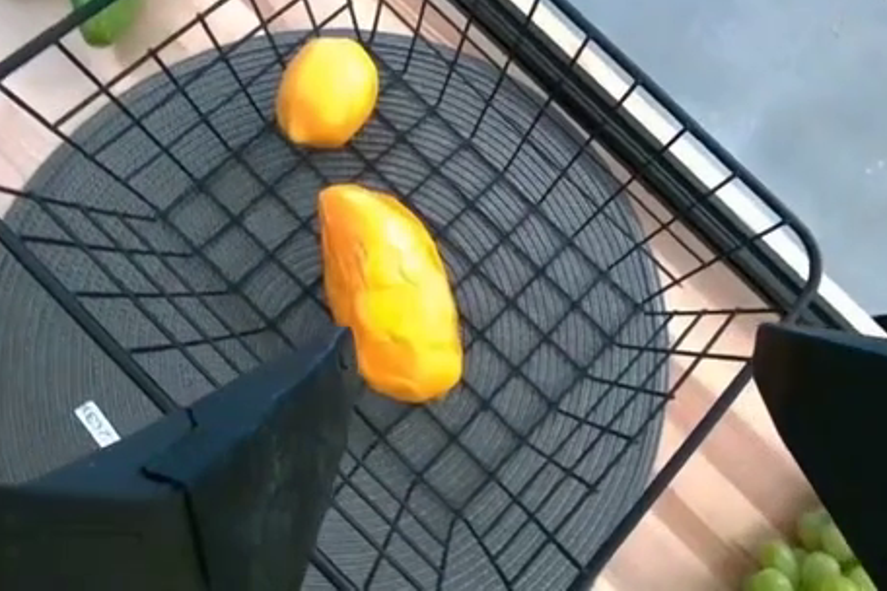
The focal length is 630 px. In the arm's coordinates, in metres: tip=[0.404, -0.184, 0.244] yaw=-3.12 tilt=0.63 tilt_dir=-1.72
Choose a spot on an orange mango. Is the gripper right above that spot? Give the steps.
Orange mango: pixel (391, 288)
Where the gripper would land: (465, 392)
Gap right in the picture ≈ -0.040 m
Gap up in the picture ≈ 0.047 m
Picture right, in the arm's axes = (cos(yaw), sin(yaw)) = (cos(-3.12), sin(-3.12)) = (-1.000, -0.022)
Picture up, in the arm's axes = (-sin(yaw), cos(yaw)) = (0.022, -1.000)
Move = gap right × picture right + gap up × picture up = -0.040 × (-1.000, -0.022) + 0.047 × (0.022, -1.000) = (0.041, -0.046) m
New position = tip + move = (0.404, -0.184) + (0.041, -0.046) = (0.445, -0.230) m
Length of the move = √(0.041² + (-0.046)²) = 0.062 m
Lined up (within 0.02 m)? 0.062 ≥ 0.02, so no
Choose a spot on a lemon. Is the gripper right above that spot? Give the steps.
Lemon: pixel (327, 92)
Where the gripper would land: (465, 392)
Gap right in the picture ≈ -0.080 m
Gap up in the picture ≈ 0.155 m
Picture right, in the arm's axes = (cos(yaw), sin(yaw)) = (cos(-3.12), sin(-3.12)) = (-1.000, -0.022)
Picture up, in the arm's axes = (-sin(yaw), cos(yaw)) = (0.022, -1.000)
Move = gap right × picture right + gap up × picture up = -0.080 × (-1.000, -0.022) + 0.155 × (0.022, -1.000) = (0.083, -0.153) m
New position = tip + move = (0.404, -0.184) + (0.083, -0.153) = (0.487, -0.337) m
Length of the move = √(0.083² + (-0.153)²) = 0.174 m
Lined up (within 0.02 m)? 0.174 ≥ 0.02, so no
